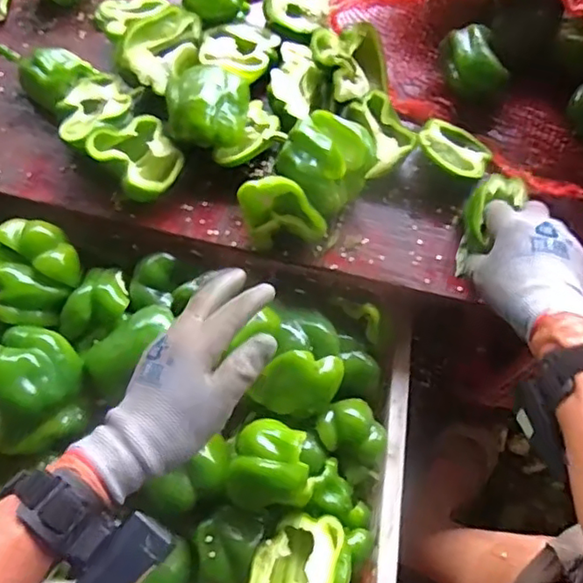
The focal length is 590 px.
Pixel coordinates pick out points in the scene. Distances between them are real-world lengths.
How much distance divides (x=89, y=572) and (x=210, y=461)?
6.71 inches

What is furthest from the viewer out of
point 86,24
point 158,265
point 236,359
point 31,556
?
point 86,24

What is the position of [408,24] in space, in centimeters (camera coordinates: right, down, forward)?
(13.2, -29.9, 66.6)

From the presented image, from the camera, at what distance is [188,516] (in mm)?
508

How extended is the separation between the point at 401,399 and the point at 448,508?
0.925 feet

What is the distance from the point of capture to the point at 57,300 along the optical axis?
0.577 m

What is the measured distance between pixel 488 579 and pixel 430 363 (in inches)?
15.18

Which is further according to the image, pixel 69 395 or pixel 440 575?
pixel 440 575

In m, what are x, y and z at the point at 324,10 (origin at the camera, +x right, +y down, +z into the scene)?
(0.036, -0.302, 0.640)

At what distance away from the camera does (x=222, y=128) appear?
1.827 feet

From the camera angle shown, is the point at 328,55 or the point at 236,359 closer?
the point at 236,359

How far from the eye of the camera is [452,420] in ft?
2.812

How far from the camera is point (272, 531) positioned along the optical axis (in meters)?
0.504

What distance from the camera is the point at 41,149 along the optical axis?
0.601 m

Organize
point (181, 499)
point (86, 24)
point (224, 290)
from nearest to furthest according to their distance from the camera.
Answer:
point (224, 290) < point (181, 499) < point (86, 24)

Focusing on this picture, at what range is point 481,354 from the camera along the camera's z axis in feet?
2.935

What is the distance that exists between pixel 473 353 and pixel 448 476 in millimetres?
200

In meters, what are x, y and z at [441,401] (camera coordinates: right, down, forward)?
(0.219, 0.162, 0.864)

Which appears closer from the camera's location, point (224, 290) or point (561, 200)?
point (224, 290)

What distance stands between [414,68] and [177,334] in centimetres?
43.3

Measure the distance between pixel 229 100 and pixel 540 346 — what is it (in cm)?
35.6

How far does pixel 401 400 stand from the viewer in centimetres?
56.1

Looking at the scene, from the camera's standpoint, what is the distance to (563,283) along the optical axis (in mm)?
447
